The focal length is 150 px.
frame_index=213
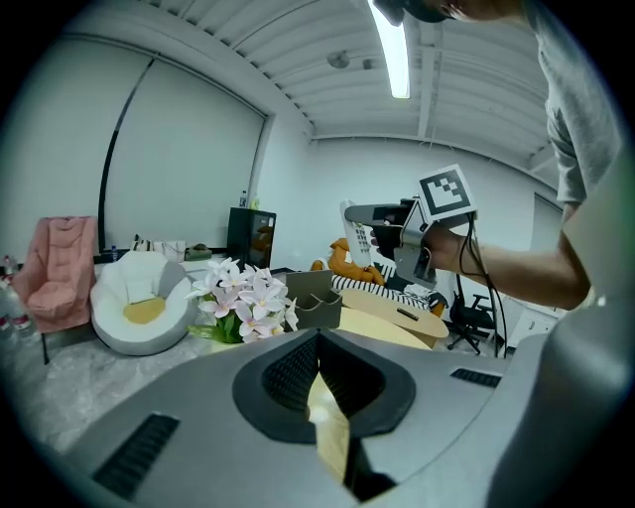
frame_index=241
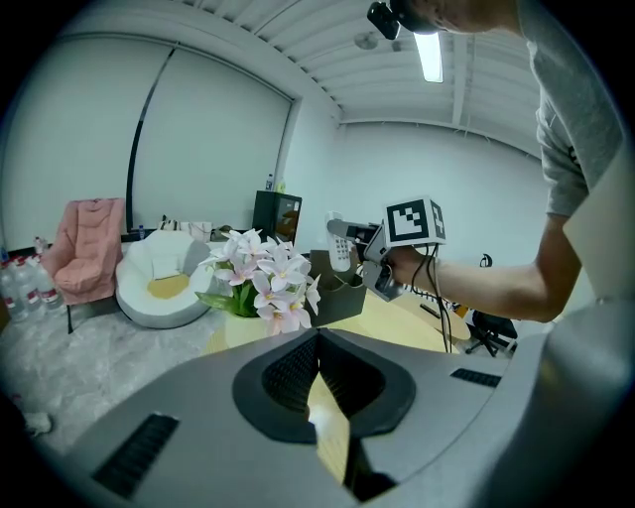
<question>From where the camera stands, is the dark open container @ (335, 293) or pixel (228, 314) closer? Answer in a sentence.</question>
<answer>Pixel (228, 314) is nearer the lens.</answer>
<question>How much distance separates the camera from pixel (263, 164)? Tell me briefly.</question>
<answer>Looks like 1.81 m.</answer>
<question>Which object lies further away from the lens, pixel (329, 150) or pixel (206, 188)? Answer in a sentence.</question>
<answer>The more distant is pixel (329, 150).</answer>
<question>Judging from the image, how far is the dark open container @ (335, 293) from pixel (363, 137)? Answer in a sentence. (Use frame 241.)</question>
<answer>I get 2.98 m.</answer>
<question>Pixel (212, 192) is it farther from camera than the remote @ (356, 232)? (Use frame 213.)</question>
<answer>yes</answer>
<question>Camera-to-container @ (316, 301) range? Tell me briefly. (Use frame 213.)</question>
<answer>Roughly 0.39 m.</answer>
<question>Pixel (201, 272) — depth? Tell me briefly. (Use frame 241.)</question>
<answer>Approximately 1.10 m.</answer>
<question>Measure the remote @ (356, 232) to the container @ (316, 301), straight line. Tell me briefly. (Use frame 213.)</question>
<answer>Looks like 0.23 m.</answer>
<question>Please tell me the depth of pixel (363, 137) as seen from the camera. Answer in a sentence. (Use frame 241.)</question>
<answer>It's roughly 2.19 m from the lens.</answer>
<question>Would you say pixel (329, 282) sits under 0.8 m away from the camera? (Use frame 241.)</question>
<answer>yes</answer>
